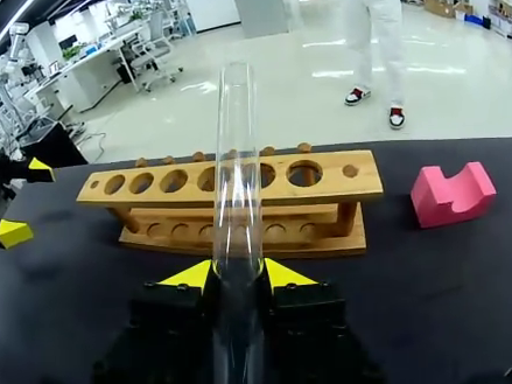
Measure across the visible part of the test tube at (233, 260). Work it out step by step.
Physical size ≈ 2.3 cm
Edges: (212, 260), (262, 260)
Size in the image = 262 - 212 = 50 px
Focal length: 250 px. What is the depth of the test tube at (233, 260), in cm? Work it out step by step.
Distance = focal length · physical size / size in the image = 250 · 2.3 / 50 = 11.5 cm
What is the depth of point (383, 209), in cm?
20.4
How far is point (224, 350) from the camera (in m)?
0.092
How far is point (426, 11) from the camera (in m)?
3.467
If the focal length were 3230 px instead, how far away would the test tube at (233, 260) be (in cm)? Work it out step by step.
Distance = focal length · physical size / size in the image = 3230 · 2.3 / 50 = 148.6 cm
